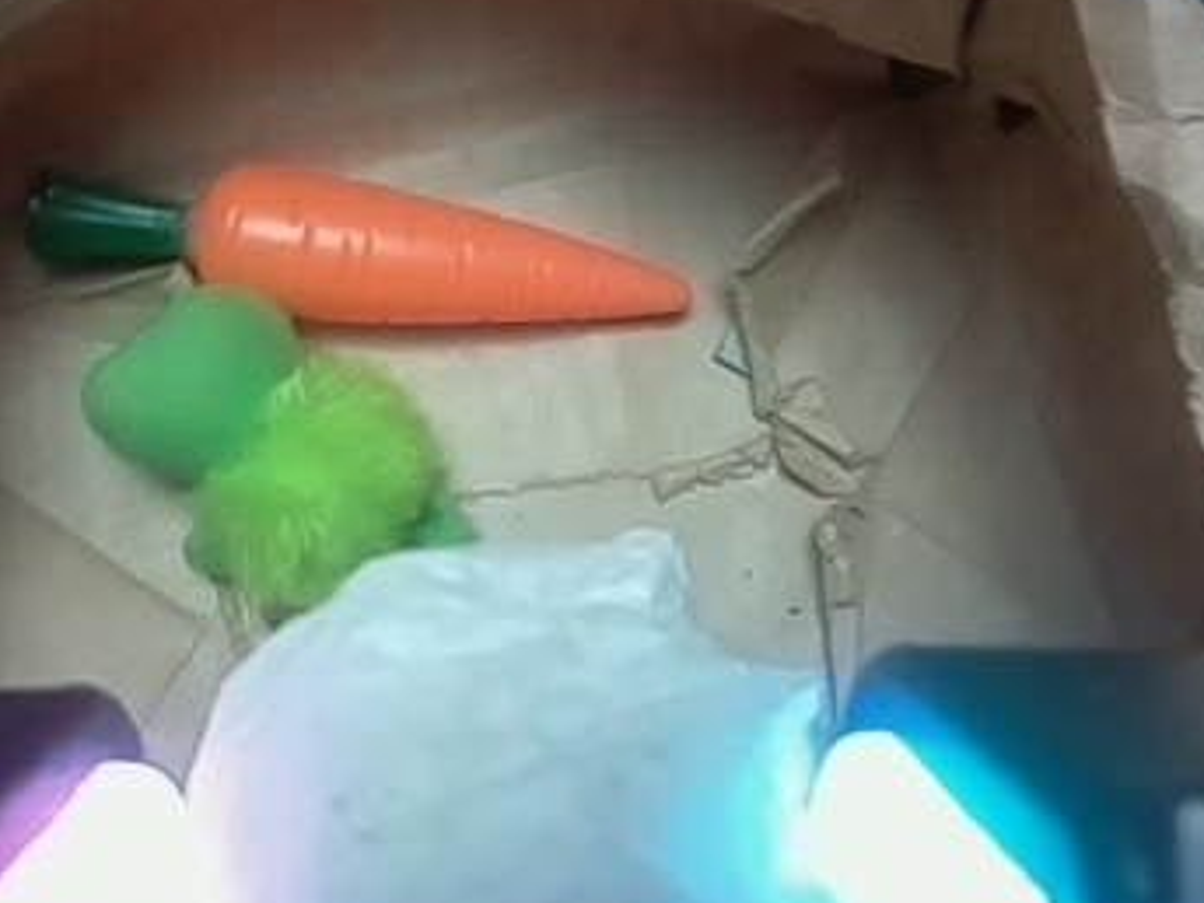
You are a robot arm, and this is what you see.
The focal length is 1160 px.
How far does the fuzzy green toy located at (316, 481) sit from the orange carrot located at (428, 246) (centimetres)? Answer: 5.8
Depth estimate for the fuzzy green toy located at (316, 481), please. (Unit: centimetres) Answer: 21.9
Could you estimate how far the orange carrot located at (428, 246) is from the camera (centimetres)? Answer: 24.7
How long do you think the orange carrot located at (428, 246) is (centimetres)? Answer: 10.4
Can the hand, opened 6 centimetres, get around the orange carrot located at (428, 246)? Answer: yes
